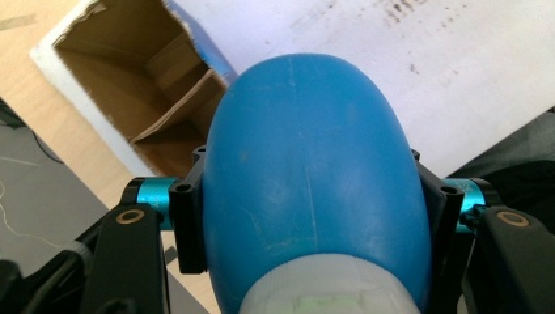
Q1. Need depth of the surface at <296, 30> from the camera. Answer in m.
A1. about 0.38 m

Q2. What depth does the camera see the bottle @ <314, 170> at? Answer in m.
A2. about 0.07 m

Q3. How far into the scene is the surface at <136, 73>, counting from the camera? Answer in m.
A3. about 0.35 m

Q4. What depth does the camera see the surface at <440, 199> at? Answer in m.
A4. about 0.08 m

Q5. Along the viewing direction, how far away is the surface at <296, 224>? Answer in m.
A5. about 0.07 m

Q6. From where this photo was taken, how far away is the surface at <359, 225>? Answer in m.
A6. about 0.07 m

